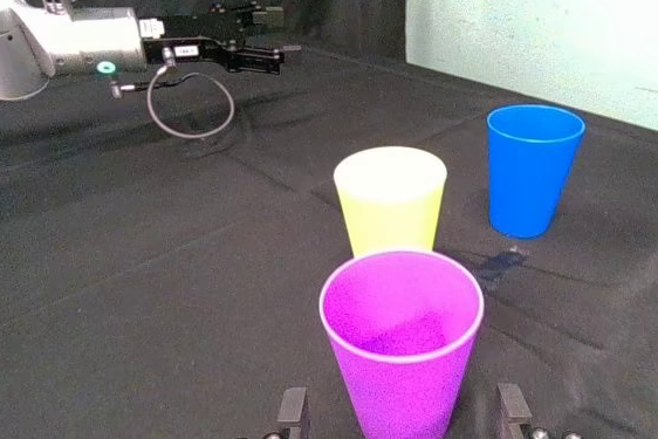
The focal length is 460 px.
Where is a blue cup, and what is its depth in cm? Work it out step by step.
Position in the image: (520, 127)
Opposite edges: (536, 104), (536, 235)
Span in the image = 235 - 104 = 131 px
Physical span ≈ 9.6 cm
Depth = focal length · physical span / span in the image = 460 · 9.6 / 131 = 33.7 cm
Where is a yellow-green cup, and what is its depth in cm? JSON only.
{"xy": [389, 186], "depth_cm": 29.0}
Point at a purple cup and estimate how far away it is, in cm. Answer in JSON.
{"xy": [403, 311], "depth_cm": 22.4}
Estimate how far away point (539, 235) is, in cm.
34.6
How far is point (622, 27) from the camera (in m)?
0.70
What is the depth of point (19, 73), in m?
0.40
